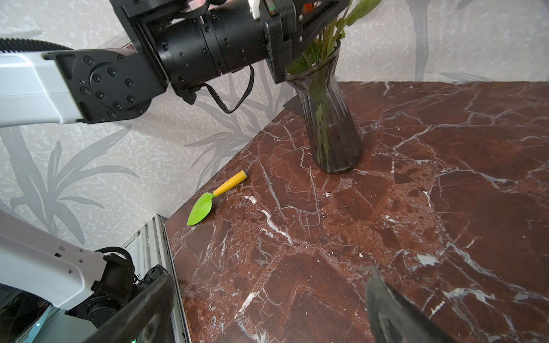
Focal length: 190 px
(1) Which is the far one, pixel (466, 105) or pixel (419, 213)?
Solution: pixel (466, 105)
(2) Which is the far one, pixel (380, 263) or pixel (153, 221)?
Solution: pixel (153, 221)
(3) Compute the norm of the vector from pixel (419, 213) to pixel (153, 221). I need it in inches. Leave out the unit.
Solution: 27.7
(4) Please determine how far apart pixel (406, 211) and pixel (57, 271) are. I need it in inches. Leave out the unit.
Solution: 20.0
